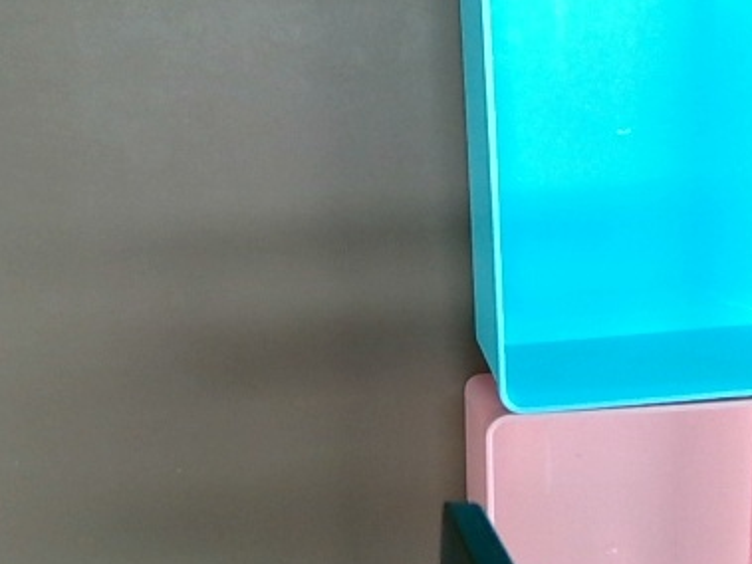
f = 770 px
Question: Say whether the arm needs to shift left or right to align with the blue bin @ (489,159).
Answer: right

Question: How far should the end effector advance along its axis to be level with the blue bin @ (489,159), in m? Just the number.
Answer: 0.308

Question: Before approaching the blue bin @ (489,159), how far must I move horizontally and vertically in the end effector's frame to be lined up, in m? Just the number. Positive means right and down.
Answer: 0.143, -0.074

